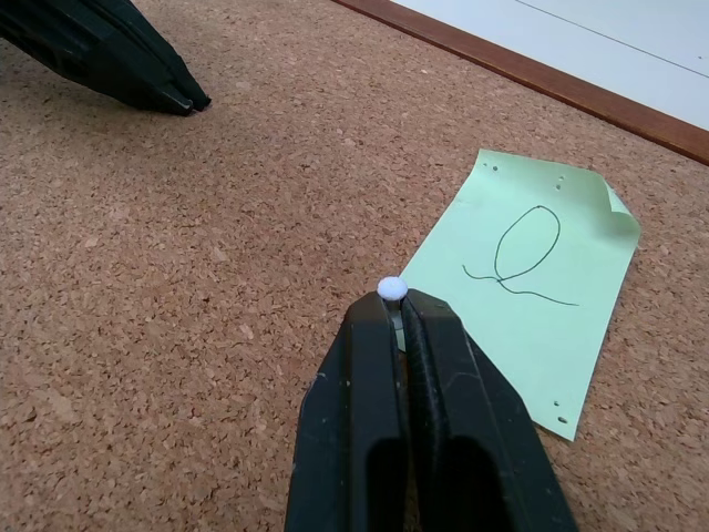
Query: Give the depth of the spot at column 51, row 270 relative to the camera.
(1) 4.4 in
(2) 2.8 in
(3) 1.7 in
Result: (1)
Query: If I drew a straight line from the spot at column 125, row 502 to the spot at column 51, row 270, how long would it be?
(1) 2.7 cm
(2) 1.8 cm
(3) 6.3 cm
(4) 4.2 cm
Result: (3)
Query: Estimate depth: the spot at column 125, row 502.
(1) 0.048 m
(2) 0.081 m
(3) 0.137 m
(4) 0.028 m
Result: (2)
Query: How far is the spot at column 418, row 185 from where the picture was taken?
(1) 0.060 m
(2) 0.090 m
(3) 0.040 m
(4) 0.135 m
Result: (4)
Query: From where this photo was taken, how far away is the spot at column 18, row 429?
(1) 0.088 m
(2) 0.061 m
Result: (1)
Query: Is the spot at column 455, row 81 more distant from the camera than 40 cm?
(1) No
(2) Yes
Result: (1)
